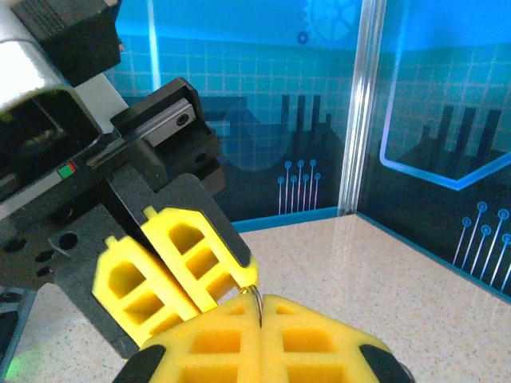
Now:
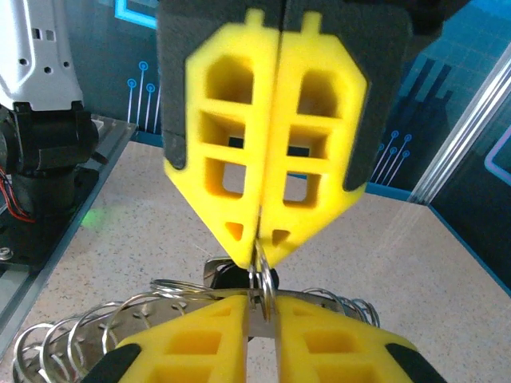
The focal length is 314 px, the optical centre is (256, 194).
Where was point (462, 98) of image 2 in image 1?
[341, 116]
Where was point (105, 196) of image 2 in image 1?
[30, 335]
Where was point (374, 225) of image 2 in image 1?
[312, 251]
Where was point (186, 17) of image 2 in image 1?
moved
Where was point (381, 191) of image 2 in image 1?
[310, 217]
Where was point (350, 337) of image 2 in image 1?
on the gripper
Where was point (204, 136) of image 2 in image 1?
moved
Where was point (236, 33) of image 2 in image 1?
moved
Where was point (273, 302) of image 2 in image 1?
on the gripper
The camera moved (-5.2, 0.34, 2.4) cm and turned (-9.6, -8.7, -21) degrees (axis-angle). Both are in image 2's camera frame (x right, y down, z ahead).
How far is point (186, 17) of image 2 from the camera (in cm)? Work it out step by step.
Same point in image 1: it moved, so can't triangulate
Depth by eye ≈ 6.4 cm
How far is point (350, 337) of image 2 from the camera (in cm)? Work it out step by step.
Same point in image 1: it moves with the camera, so can't triangulate
Depth by eye ≈ 6.8 cm
